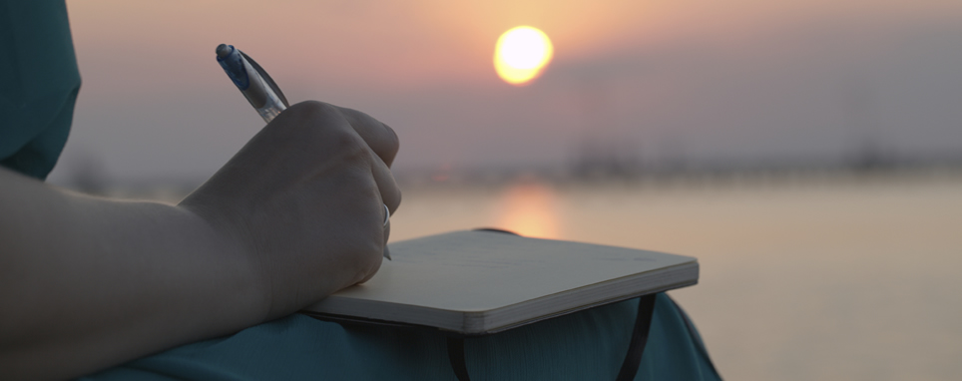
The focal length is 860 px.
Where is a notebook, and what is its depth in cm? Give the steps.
Location: (502, 281)
Edges: (301, 311), (697, 266)
Apparent size = √((697 - 301)² + (311 - 266)²) = 399 px
Physical size ≈ 18.7 cm
Depth = focal length × physical size / apparent size = 860 × 18.7 / 399 = 40.3 cm
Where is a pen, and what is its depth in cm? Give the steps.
Location: (259, 90)
Edges: (220, 46), (389, 257)
Apparent size = √((389 - 220)² + (257 - 46)²) = 270 px
Physical size ≈ 12.9 cm
Depth = focal length × physical size / apparent size = 860 × 12.9 / 270 = 41.1 cm
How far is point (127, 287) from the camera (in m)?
0.290
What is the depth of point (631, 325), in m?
0.455
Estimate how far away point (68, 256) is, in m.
0.273
